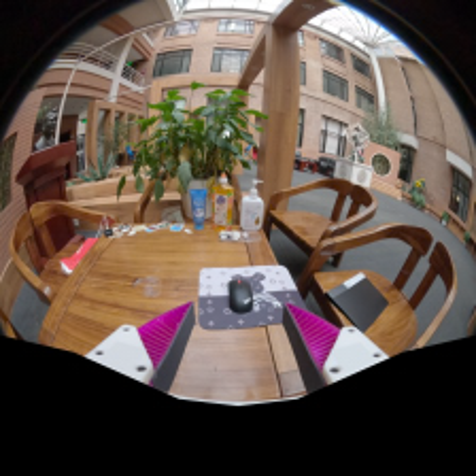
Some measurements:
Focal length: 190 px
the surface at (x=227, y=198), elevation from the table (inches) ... 5.4
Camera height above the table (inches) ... 13.4
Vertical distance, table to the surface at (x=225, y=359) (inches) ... 0.0
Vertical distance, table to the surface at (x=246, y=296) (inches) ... 1.2
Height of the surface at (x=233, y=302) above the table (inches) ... 0.9
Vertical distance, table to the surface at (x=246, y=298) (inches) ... 1.1
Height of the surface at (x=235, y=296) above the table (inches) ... 1.2
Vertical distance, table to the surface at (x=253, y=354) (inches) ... 0.0
